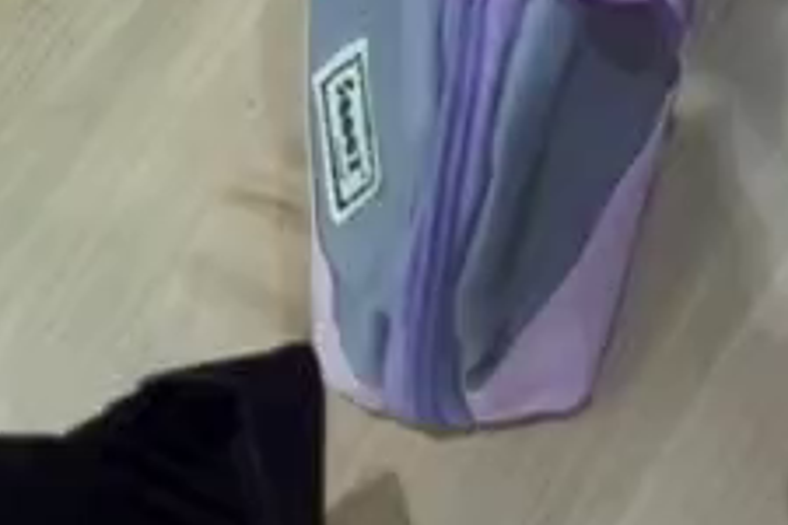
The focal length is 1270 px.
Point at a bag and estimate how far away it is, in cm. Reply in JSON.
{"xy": [485, 173], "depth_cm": 25.6}
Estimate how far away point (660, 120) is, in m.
0.31
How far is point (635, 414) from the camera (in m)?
0.32
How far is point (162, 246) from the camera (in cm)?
35.6
